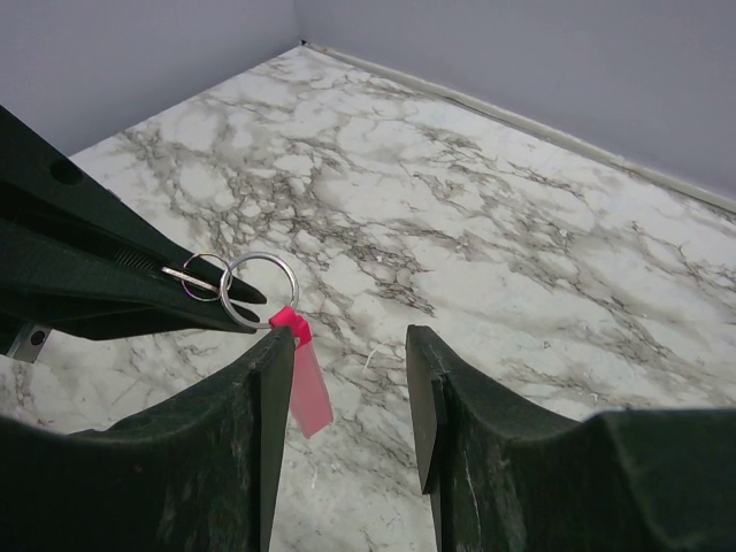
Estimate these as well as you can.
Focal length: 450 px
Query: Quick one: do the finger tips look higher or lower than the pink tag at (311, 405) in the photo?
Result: higher
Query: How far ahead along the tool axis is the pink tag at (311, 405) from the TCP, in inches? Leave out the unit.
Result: 0.4
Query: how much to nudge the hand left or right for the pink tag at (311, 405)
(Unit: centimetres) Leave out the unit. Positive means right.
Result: -2.1
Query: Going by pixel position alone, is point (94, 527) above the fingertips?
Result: no
